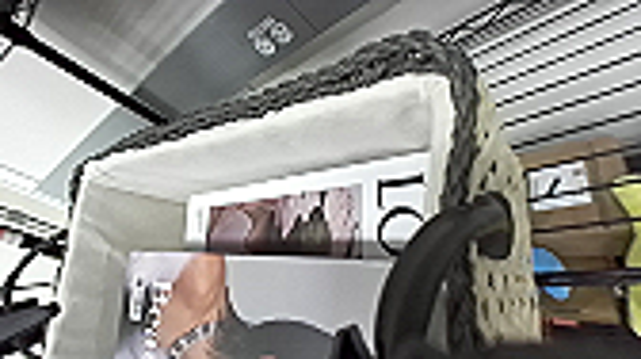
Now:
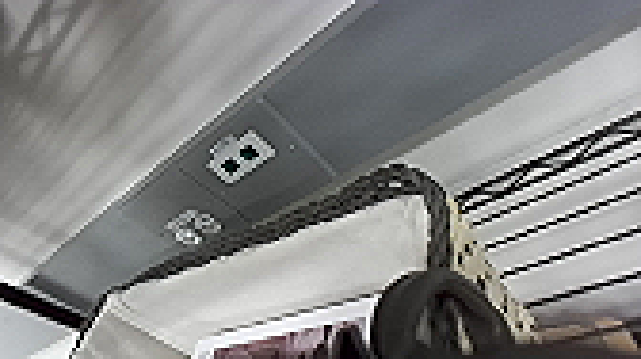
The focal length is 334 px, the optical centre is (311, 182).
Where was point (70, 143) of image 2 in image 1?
out of view
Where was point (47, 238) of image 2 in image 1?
[147, 55]
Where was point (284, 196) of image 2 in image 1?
[346, 4]
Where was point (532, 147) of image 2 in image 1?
out of view
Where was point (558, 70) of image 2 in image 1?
out of view
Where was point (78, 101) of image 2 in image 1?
out of view
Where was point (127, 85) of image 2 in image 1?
out of view
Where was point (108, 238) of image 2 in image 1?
[200, 49]
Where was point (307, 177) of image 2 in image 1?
out of view
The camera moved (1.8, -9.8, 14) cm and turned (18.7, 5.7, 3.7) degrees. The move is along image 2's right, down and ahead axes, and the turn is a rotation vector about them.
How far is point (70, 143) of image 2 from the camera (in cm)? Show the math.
Same point in image 1: out of view, so can't triangulate
Depth ~ 39.6 cm
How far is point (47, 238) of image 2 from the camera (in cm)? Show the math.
Same point in image 1: (147, 55)
Lens distortion: small
Corrected for the turn = (147, 55) rotated by (-18.7, -5.7, -3.7) degrees = (111, 178)
Shift in x = 111 - 47 = 64 px
Pixels from centre = 111 - 311 = -200 px
Depth = (focal length * move right - pixels from centre * move ahead) / shift = (334 * 1.8 - (-200) * 14) / 64 = (601.2 - (-2800)) / 64 = 3401.2 / 64 = 53.1 cm
